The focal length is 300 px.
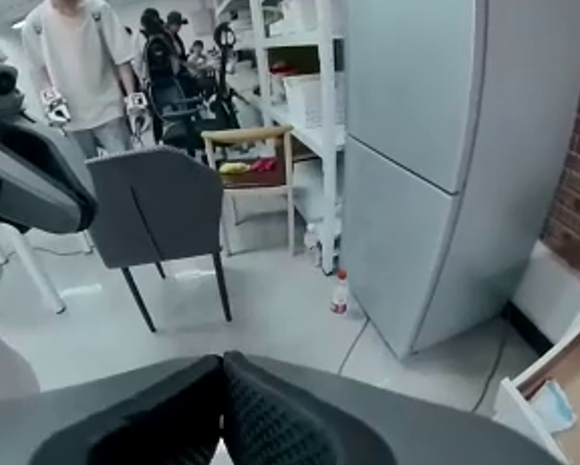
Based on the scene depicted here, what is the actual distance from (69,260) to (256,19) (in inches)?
84.25

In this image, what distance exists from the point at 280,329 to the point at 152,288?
0.735 meters

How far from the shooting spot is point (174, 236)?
973mm

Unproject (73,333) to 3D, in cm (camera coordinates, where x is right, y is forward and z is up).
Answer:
(-104.4, 125.3, -54.1)

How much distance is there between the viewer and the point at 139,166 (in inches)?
29.13

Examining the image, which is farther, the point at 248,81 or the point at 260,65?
the point at 248,81

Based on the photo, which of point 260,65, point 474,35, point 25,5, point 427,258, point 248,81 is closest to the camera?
point 474,35

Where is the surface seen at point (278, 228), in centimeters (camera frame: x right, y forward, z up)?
(-7.2, 206.0, 2.6)

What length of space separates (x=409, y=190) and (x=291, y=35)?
937mm

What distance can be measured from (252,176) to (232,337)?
83.7cm

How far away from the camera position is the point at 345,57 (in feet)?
3.540

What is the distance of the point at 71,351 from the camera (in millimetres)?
1170

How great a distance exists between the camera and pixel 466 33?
587 millimetres

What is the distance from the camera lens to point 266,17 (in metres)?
1.856

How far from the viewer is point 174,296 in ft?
4.967

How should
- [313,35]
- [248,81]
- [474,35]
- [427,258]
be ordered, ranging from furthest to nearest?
[248,81], [313,35], [427,258], [474,35]

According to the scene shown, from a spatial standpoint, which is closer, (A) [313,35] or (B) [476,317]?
(A) [313,35]

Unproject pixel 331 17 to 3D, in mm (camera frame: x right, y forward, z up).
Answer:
(193, 1015, 809)

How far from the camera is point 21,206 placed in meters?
0.139

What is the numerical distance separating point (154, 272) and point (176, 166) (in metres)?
1.073

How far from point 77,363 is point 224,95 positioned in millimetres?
2176

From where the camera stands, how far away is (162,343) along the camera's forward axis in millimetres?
1280

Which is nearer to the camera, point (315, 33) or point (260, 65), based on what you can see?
point (315, 33)
